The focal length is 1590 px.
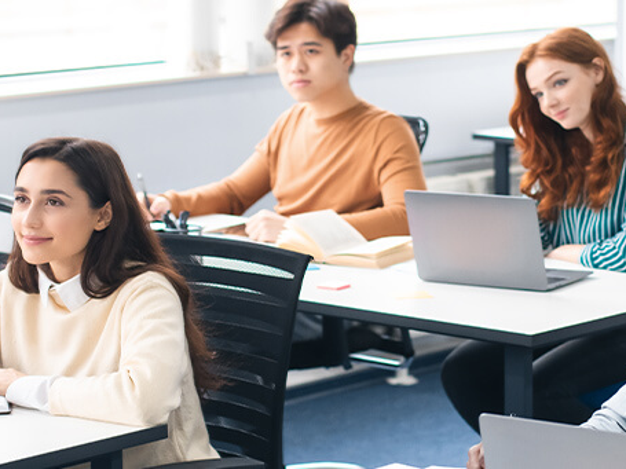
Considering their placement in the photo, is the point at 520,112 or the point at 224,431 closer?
the point at 224,431

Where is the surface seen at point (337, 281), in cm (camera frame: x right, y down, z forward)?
(5, 10, 339)

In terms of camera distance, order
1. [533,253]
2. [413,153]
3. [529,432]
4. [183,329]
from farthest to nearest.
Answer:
[413,153]
[533,253]
[183,329]
[529,432]

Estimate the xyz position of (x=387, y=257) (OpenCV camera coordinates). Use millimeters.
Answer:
(167, 52, 3564)

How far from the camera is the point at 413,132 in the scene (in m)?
4.38

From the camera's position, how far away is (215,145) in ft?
16.0

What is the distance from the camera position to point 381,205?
417cm

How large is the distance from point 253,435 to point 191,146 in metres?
2.29

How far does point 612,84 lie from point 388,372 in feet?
5.95

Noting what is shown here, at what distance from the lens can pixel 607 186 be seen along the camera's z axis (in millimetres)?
3533

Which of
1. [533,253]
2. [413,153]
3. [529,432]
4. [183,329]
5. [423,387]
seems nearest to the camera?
[529,432]

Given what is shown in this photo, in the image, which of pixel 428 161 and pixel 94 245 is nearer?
pixel 94 245

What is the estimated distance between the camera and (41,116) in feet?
14.8

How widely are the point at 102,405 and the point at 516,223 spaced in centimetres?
109

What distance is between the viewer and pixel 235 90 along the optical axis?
490 centimetres

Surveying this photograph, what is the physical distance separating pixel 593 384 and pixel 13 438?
4.52ft

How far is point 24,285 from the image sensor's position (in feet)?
8.38

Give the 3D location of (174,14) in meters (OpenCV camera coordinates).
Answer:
(-0.42, -0.67, 4.88)

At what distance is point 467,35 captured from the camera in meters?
5.72

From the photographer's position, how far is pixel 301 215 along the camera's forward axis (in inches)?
147

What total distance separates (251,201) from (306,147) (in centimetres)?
27

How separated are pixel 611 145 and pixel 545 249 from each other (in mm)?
330

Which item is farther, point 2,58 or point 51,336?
point 2,58
